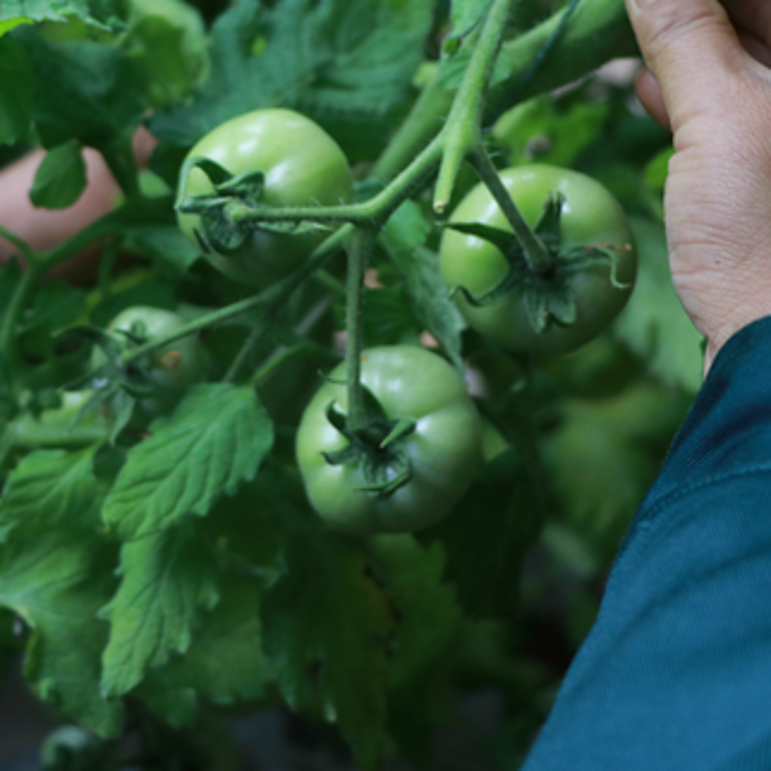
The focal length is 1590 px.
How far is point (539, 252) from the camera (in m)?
0.504
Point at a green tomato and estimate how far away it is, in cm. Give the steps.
Location: (575, 231)
Endpoints: (456, 293), (628, 226)
Size in the image = √((628 − 456)² + (293 − 226)²) = 185 px
Actual size ≈ 6.1 cm
Depth = focal length × actual size ÷ size in the image = 1590 × 6.1 ÷ 185 = 52.4 cm
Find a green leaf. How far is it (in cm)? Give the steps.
Location: (58, 580)
Endpoints: (39, 453), (77, 721)
Size in the image = √((77 − 39)² + (721 − 453)²) = 271 px
Actual size ≈ 9.9 cm
Depth = focal length × actual size ÷ size in the image = 1590 × 9.9 ÷ 271 = 58.1 cm
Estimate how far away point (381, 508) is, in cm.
51.8
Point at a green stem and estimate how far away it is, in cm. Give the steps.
Location: (250, 300)
Endpoints: (125, 362), (355, 231)
Size in the image = √((355 − 125)² + (362 − 231)²) = 265 px
Actual size ≈ 8.9 cm
Depth = focal length × actual size ÷ size in the image = 1590 × 8.9 ÷ 265 = 53.4 cm
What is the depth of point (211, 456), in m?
0.513
